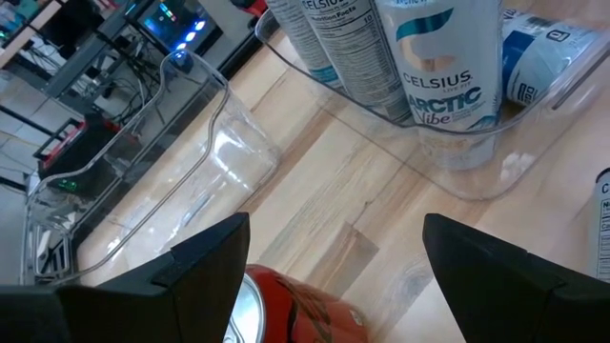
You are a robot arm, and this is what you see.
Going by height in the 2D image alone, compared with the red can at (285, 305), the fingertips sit higher.
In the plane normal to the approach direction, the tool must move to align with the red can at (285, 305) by 2.1 cm left and 5.3 cm down.
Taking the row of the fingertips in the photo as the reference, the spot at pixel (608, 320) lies below it.
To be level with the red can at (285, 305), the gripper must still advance 1.9 cm.
